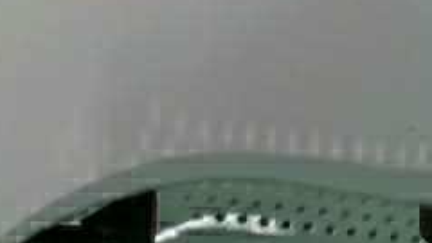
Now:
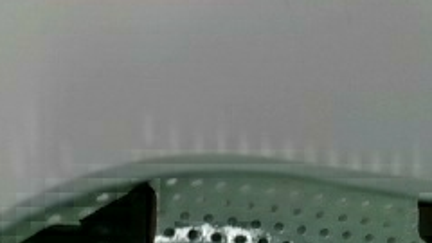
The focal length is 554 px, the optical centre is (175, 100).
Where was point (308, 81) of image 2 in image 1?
out of view
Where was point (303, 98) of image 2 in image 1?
out of view
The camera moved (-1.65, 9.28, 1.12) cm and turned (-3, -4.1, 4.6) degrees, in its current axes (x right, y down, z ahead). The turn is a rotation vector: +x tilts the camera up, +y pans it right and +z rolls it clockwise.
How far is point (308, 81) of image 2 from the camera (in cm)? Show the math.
Same point in image 1: out of view, so can't triangulate
Depth by eye: about 17.9 cm
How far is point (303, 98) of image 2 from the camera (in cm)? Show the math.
Same point in image 1: out of view, so can't triangulate
Depth by eye: about 18.0 cm
